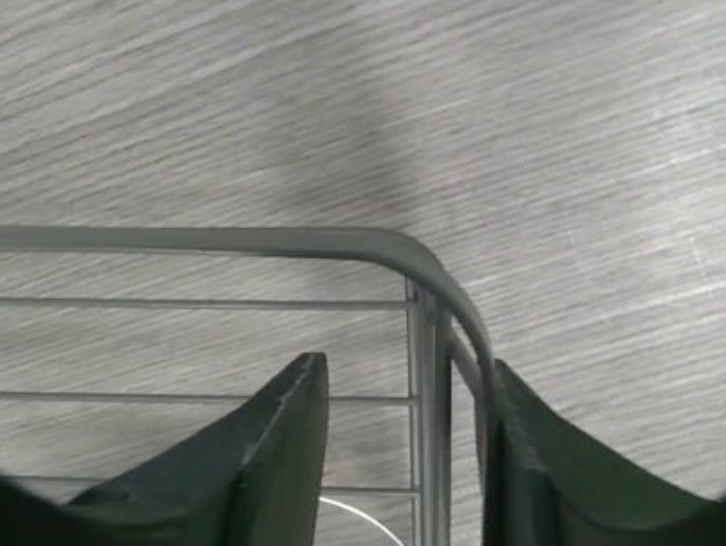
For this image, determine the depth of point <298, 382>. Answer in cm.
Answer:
12.1 cm, roughly.
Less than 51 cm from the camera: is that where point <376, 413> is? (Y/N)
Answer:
Y
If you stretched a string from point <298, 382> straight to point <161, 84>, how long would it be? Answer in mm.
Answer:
It's about 126 mm.
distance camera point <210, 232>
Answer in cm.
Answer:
I'd estimate 22.1 cm.
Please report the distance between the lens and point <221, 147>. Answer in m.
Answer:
I'd say 0.214 m.
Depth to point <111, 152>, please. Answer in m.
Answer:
Its depth is about 0.219 m.
